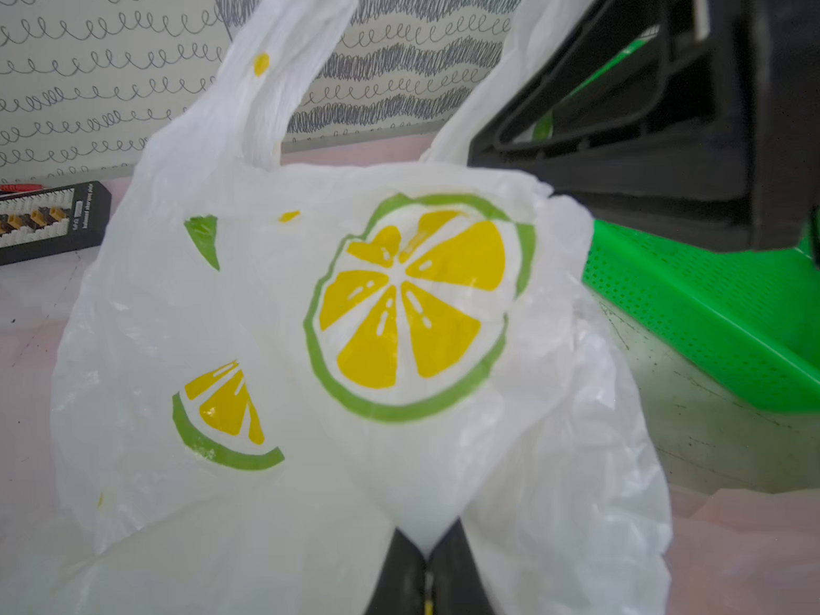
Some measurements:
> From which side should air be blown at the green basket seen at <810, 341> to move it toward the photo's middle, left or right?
right
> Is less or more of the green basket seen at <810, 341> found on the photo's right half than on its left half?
more
